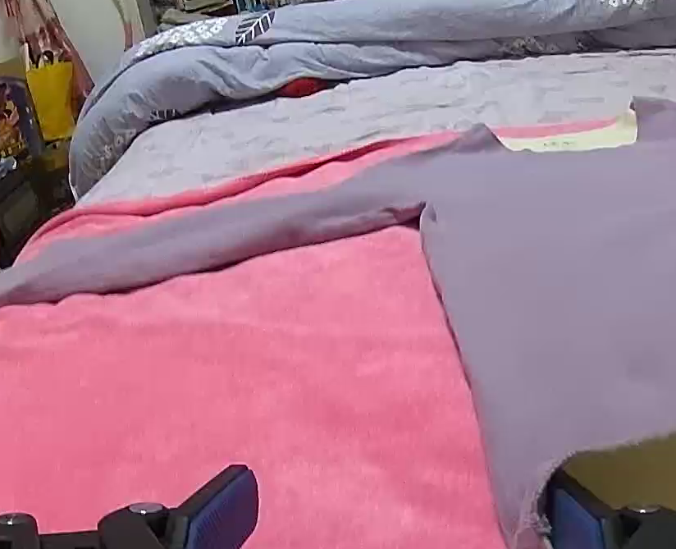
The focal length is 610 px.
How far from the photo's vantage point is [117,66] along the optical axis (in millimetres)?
1124

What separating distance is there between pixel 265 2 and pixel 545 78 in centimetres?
223.9

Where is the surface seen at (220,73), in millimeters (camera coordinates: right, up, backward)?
(-214, 360, -1050)

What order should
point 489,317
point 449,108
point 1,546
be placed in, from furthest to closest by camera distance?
1. point 449,108
2. point 489,317
3. point 1,546

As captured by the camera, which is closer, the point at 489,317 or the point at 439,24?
the point at 489,317

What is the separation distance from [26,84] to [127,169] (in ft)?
4.440

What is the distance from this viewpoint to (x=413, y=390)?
0.819 ft

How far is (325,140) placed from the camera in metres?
0.727

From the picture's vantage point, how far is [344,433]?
0.232 m

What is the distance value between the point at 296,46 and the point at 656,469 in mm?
1059

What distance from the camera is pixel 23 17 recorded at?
210.4cm

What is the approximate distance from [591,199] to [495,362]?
19.9 cm

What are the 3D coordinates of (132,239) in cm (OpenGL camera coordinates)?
(-15.7, 2.9, -45.2)

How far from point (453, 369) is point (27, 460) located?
196 millimetres

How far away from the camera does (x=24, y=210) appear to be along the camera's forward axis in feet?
5.907

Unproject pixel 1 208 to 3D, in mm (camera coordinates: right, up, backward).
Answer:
(-1020, 221, -1661)

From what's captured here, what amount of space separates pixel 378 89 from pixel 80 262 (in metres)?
0.665

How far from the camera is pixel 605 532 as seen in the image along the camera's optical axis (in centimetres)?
9.3

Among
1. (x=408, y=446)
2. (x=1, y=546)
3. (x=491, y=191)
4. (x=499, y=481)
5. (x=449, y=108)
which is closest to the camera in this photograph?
(x=1, y=546)

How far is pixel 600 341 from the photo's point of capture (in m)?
0.250

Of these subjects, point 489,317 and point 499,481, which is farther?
point 489,317

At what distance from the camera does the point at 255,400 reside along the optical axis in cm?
26.5

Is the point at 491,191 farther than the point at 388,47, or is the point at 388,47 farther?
the point at 388,47
